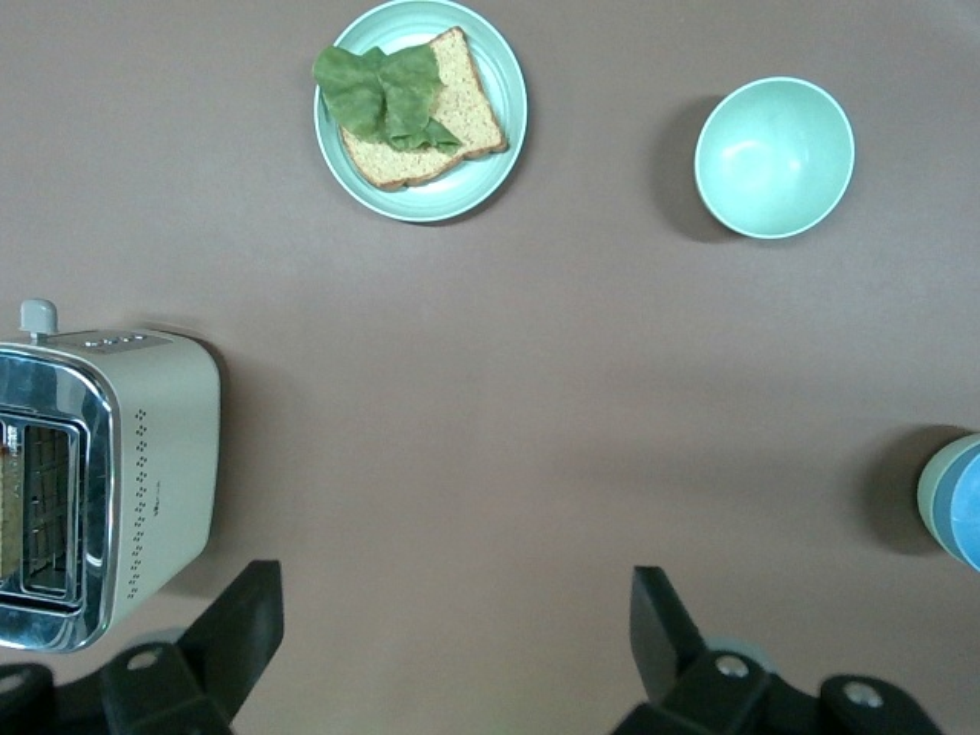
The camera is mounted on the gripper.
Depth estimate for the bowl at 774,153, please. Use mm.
549

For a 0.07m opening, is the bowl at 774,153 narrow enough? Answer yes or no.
No.

